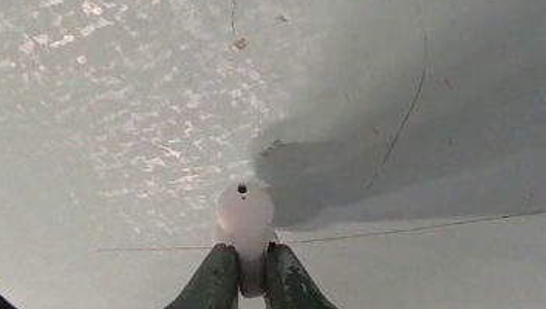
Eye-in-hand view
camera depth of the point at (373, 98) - 0.12 m
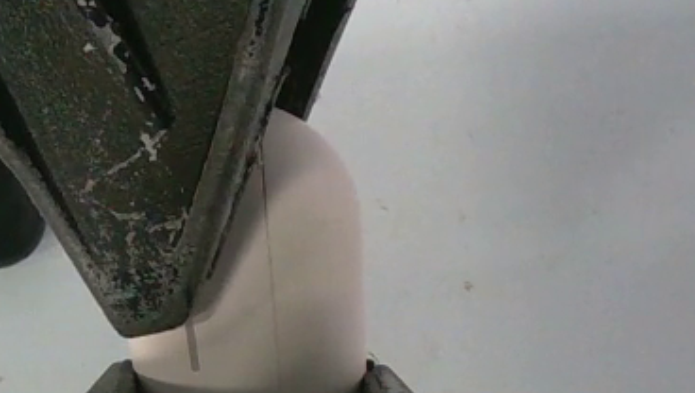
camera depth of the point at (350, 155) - 0.38 m
